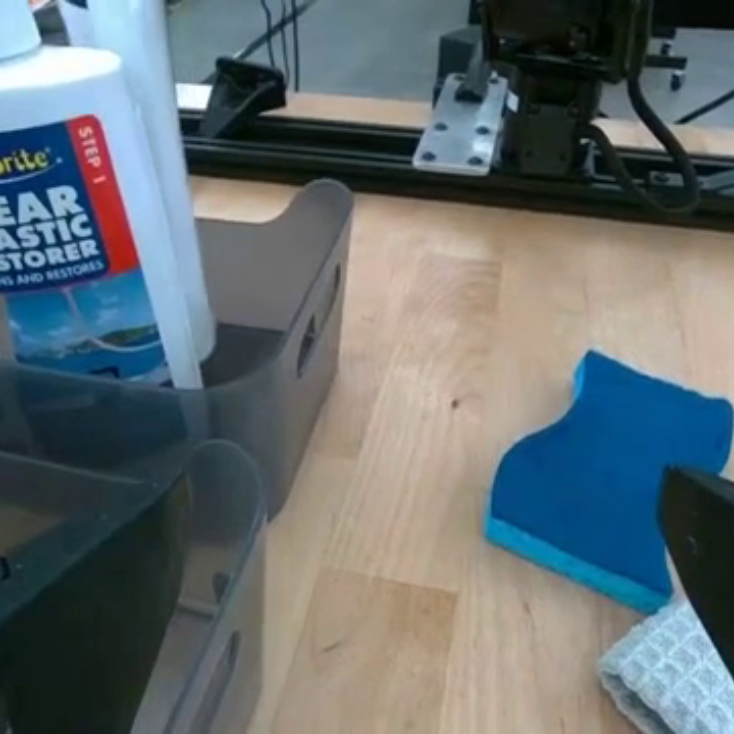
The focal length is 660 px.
Does the white bottle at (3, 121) lie closer to the camera than the blue sponge, or farther from it?
=> closer
From the camera's view, does the blue label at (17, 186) sit left or right of the gripper?
=> left
If the robot picked up the blue sponge, which way would it have to carry it in the image to reach the white bottle, down or up?
=> up
What should the robot do to move the blue sponge at (580, 478) to where the blue label at (17, 186) is? Give the distances along the camera's left/right, up/down and forward/back. Answer in m. Roughly is fine. Use signs: + is left and up and forward.
=> (0.17, 0.09, -0.07)
If the robot picked up the white bottle, would it need to carry it left or right to reach the blue sponge?
=> right
